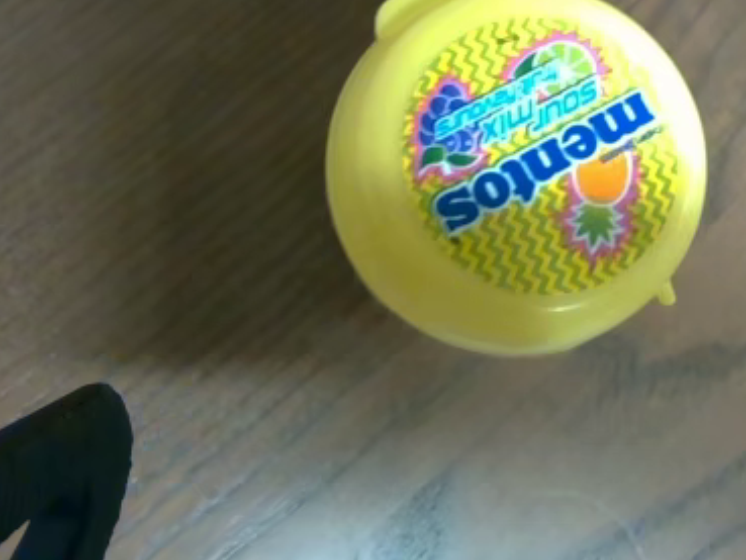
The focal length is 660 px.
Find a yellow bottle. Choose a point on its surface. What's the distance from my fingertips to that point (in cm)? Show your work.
Where the fingertips would meet: at (443, 437), depth ~ 9.5 cm
Yellow bottle: at (516, 156), depth ~ 8.7 cm
Ahead = object depth - fingertip depth = 8.7 - 9.5 = -0.8 cm
Right of the fingertips ~ 1.0 cm
Down from the fingertips ~ -4.0 cm
Distance = sqrt(ahead**2 + right**2 + down**2) = sqrt((-0.8)**2 + 1.0**2 + (-4.0)**2) = 4.2 cm
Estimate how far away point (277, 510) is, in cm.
16.2
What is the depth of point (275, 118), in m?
0.179
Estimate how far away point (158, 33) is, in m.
0.179
